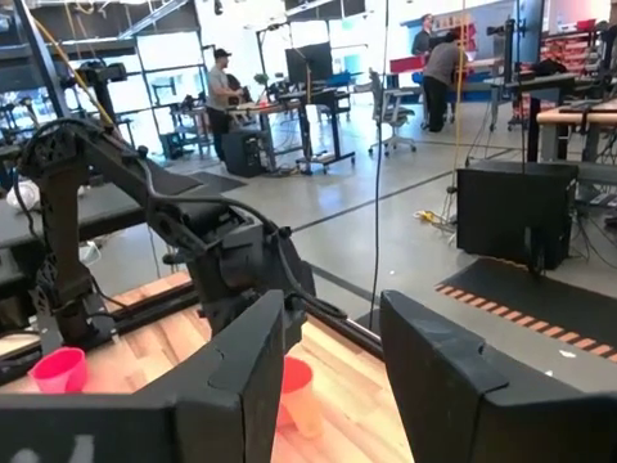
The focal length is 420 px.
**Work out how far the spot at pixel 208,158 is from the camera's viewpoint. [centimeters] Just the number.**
590.3

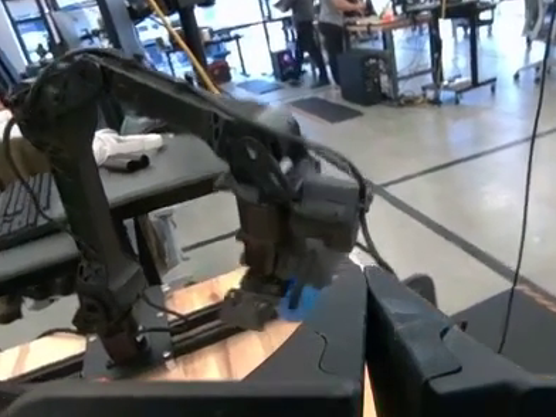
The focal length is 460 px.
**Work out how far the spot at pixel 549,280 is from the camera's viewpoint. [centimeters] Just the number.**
188.4

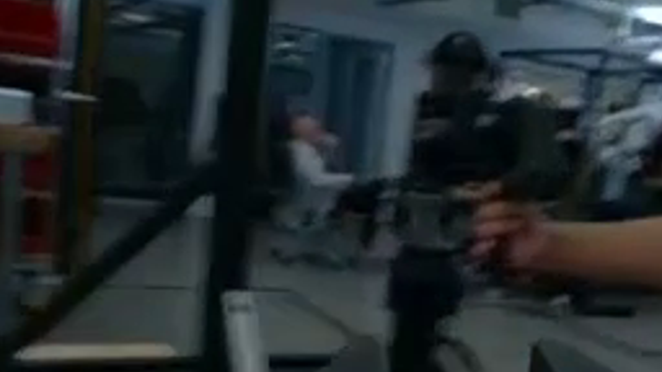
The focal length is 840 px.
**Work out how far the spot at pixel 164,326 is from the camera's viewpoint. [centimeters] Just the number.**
383.7

